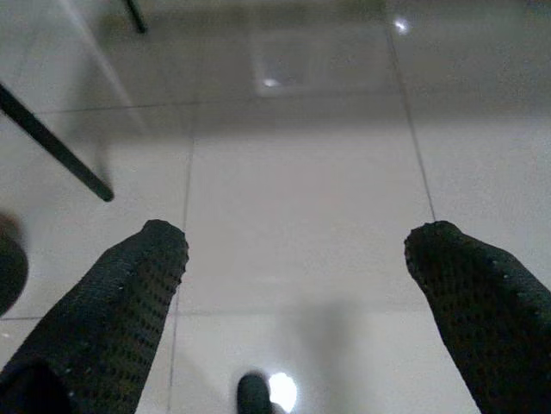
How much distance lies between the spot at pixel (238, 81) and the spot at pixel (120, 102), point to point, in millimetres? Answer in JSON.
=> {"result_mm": 298}
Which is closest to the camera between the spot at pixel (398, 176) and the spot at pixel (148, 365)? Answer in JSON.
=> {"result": "spot at pixel (148, 365)"}
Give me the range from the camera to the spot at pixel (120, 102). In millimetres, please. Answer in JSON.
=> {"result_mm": 881}
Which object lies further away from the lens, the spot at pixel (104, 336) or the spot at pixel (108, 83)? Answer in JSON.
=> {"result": "spot at pixel (108, 83)"}
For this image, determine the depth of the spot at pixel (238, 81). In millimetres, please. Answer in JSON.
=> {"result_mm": 888}
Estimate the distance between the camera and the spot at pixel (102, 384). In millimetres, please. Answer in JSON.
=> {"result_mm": 60}
